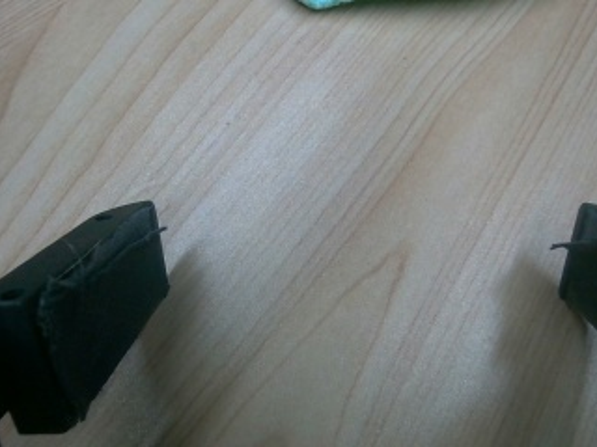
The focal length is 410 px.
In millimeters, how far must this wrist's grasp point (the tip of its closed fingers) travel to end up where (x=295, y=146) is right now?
31

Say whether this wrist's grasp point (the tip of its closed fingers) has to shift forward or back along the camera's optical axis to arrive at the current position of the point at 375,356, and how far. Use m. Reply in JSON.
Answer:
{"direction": "back", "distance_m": 0.021}

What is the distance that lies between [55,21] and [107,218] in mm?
96

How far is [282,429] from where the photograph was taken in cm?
8.6

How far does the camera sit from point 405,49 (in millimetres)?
123

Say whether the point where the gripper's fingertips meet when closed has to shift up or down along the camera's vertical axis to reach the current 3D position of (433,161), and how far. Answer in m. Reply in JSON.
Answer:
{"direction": "up", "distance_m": 0.019}

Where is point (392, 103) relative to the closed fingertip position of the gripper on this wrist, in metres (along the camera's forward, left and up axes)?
(0.005, -0.008, 0.037)

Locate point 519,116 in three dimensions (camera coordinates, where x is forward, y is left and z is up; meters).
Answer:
(0.111, -0.063, 0.031)

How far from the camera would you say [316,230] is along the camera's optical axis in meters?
0.102

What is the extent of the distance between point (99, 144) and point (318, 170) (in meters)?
0.061

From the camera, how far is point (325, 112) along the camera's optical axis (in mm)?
115

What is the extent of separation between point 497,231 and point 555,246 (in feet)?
0.045

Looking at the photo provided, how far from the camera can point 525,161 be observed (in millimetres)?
105

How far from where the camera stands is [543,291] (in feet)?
0.302

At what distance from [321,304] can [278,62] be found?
75 millimetres

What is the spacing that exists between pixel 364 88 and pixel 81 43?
0.295 ft

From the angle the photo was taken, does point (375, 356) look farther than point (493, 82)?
No

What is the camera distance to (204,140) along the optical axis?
0.114 meters

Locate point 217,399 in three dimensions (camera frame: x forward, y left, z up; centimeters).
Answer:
(8.9, 1.7, -3.8)

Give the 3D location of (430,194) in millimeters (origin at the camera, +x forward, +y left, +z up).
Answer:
(103, -35, 8)

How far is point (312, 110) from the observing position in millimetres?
116

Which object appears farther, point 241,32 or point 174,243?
point 241,32

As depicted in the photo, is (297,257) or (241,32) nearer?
(297,257)

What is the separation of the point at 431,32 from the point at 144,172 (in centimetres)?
9.6

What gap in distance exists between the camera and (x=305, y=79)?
4.74 inches
